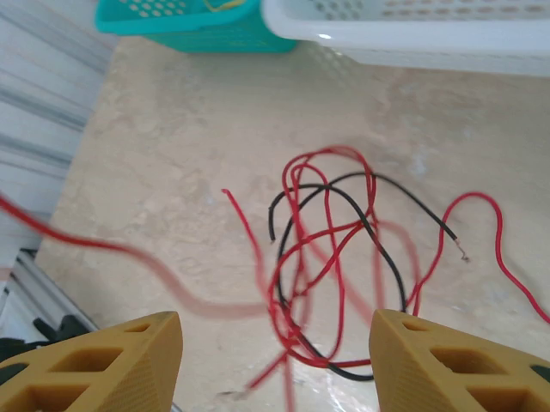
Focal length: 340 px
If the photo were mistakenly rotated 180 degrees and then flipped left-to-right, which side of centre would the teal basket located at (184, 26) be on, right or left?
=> Left
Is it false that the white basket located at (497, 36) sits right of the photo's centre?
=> No
